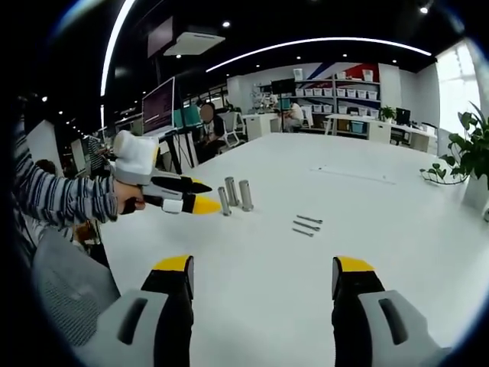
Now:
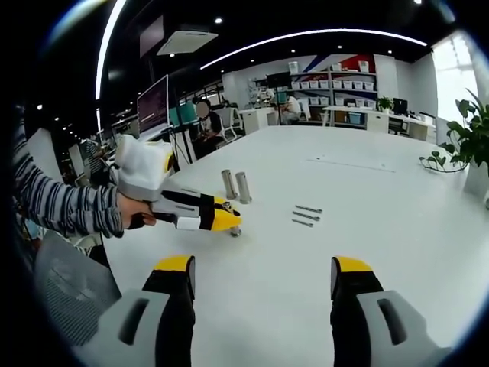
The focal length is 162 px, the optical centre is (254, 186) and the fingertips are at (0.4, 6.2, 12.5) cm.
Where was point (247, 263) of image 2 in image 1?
[248, 268]
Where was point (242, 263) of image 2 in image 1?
[242, 268]
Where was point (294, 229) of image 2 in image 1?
[295, 239]
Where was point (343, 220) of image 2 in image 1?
[343, 230]
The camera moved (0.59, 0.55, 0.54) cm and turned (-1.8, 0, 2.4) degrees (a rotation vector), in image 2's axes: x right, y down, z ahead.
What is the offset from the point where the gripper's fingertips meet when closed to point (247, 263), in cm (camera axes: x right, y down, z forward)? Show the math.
Match in image 1: (248, 268)
Lens distortion: small
Without the rotation = (248, 268) rotated by (1.8, 0, -2.4) degrees = (251, 262)
Parallax in x = 251 − 247 = 4 px, too small to triangulate
Estimated depth ≈ 20.9 cm
Right of the camera ≈ -0.9 cm
Down from the camera ≈ 10.7 cm
From the fingertips = (right, down, depth) − fingertips = (-0.9, 10.7, 20.9) − (0.4, 6.2, 12.5) = (-1.3, 4.5, 8.4) cm
Between the fingers? no
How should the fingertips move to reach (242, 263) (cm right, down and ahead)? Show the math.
Match in image 1: (242, 268)
Lens distortion: small
Without the rotation = (242, 268) rotated by (1.8, 0, -2.4) degrees = (245, 262)
Parallax in x = 245 − 242 = 3 px, too small to triangulate
Estimated depth ≈ 21.1 cm
Right of the camera ≈ -1.7 cm
Down from the camera ≈ 10.8 cm
From the fingertips = (right, down, depth) − fingertips = (-1.7, 10.8, 21.1) − (0.4, 6.2, 12.5) = (-2.1, 4.6, 8.6) cm
Between the fingers? no
